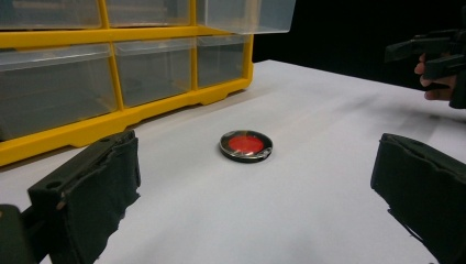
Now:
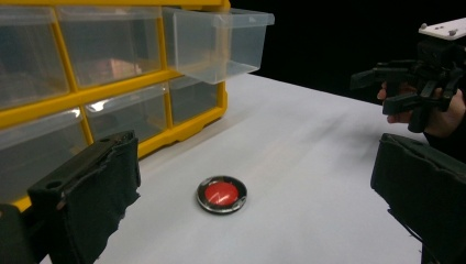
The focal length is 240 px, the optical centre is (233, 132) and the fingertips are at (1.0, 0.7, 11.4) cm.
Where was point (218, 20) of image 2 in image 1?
out of view
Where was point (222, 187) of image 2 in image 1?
[247, 138]
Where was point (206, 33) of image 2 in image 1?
out of view
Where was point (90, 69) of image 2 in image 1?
[122, 9]
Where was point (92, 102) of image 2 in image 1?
[122, 42]
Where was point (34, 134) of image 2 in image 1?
[64, 60]
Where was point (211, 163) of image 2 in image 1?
[234, 123]
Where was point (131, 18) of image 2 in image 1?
out of view
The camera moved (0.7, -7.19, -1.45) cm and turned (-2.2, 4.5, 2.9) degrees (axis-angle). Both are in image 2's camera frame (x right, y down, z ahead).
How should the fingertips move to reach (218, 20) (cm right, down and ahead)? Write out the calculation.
In image 1: out of view, so can't triangulate
Estimated depth ≈ 25.8 cm
Right of the camera = (x - centre x) * depth / focal length = (218 - 233) * 25.8 / 240 = -1.6 cm
Down from the camera = (y - centre y) * depth / focal length = (20 - 132) * 25.8 / 240 = -12.0 cm
From the fingertips = (right, down, depth) - fingertips = (-1.6, -12.0, 25.8) - (1.0, 0.7, 11.4) = (-2.6, -12.7, 14.4) cm
Is that point where the fingertips would close? no
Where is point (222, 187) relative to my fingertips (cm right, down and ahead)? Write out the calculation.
In image 1: (247, 138)
Lens distortion: small
Corrected for the turn = (247, 138) rotated by (2.2, -4.5, -2.9) degrees = (228, 129)
Disparity in y = 129 - 187 = -58 px
Pixels from centre = 129 - 132 = -3 px
Depth = (focal length * move down - pixels from centre * move ahead) / disparity = (240 * (-7.19) - (-3) * (-1.45)) / (-58) = (-1725.6 - 4.35) / (-58) = -1729.95 / (-58) = 29.8 cm
Right of the camera = (x - centre x) * depth / focal length = (222 - 233) * 29.8 / 240 = -1.4 cm
Down from the camera = (y - centre y) * depth / focal length = (187 - 132) * 29.8 / 240 = 6.8 cm
From the fingertips = (right, down, depth) - fingertips = (-1.4, 6.8, 29.8) - (1.0, 0.7, 11.4) = (-2.4, 6.1, 18.4) cm
Is that point where the fingertips would close? no
